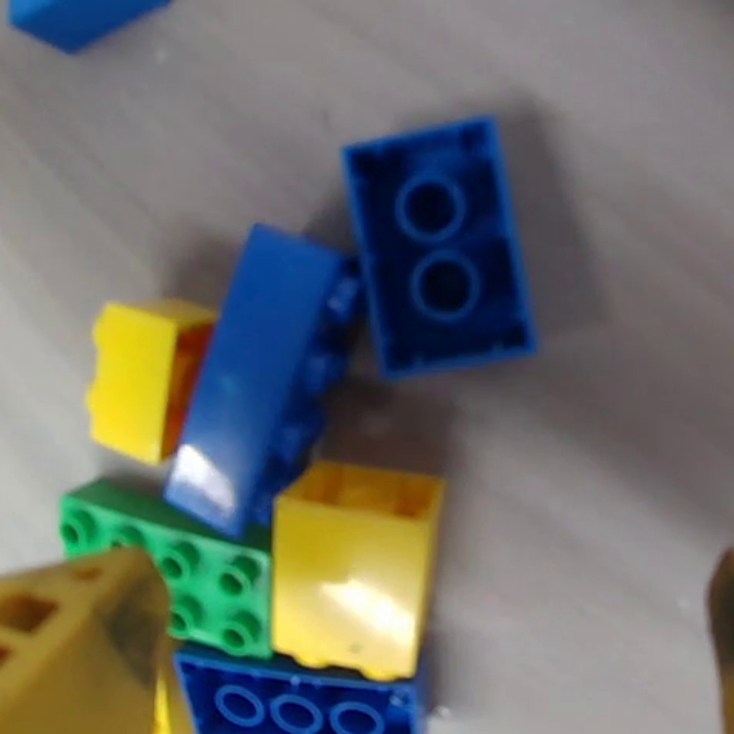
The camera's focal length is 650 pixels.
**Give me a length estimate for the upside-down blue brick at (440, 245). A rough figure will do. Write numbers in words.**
two inches

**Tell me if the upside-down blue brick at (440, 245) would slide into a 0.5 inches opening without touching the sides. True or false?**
false

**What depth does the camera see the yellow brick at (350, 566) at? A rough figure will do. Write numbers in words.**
five inches

